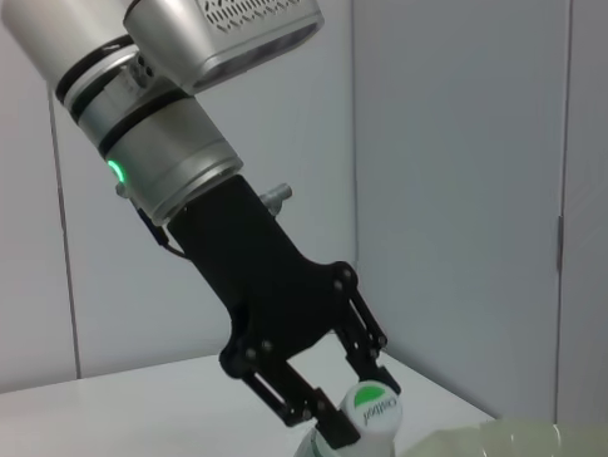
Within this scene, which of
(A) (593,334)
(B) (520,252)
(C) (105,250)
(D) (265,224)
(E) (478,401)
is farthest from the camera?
(C) (105,250)

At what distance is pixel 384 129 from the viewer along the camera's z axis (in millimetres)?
888

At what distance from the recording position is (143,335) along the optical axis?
91.0 centimetres

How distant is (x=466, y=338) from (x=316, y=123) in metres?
0.338

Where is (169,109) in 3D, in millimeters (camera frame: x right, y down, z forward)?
(-69, -61, 395)

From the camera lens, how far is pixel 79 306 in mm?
874

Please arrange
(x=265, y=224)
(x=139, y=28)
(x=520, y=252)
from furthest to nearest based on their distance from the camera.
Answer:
1. (x=520, y=252)
2. (x=265, y=224)
3. (x=139, y=28)

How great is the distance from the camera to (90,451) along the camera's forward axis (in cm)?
68.6

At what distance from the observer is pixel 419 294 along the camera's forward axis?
851mm

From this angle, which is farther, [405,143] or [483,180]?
[405,143]

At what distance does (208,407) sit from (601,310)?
1.292ft

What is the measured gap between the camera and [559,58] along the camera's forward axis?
0.600 m

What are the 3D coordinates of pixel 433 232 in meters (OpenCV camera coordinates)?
(0.138, 0.005, 0.808)

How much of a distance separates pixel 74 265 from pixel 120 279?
2.11 inches

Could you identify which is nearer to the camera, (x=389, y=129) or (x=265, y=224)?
(x=265, y=224)

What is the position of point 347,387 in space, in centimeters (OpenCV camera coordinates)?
(4.7, 17.1, 81.3)

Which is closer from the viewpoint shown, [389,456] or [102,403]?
[389,456]

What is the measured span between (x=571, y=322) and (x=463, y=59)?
26.9cm

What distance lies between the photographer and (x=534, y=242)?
65.0cm

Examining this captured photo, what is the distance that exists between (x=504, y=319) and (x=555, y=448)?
156 millimetres

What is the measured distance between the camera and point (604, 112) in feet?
1.839

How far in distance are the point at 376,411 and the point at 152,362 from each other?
0.546 meters

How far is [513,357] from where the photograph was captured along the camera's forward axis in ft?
2.284
